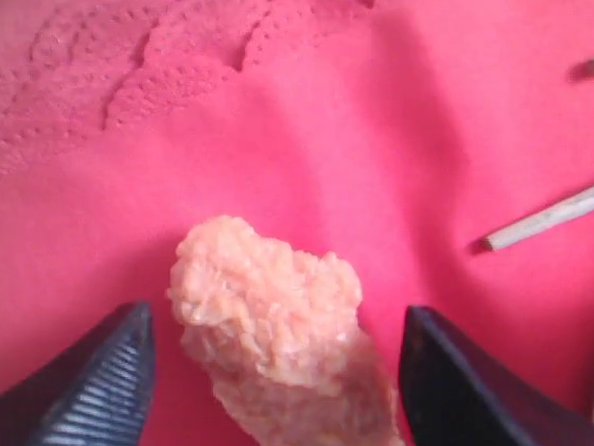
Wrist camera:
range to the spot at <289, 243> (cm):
13.7
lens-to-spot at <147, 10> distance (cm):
12.5
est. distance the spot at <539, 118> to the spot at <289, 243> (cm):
7.6
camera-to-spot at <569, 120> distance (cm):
14.6
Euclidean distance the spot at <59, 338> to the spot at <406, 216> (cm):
9.4
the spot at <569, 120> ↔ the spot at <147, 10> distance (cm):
11.5
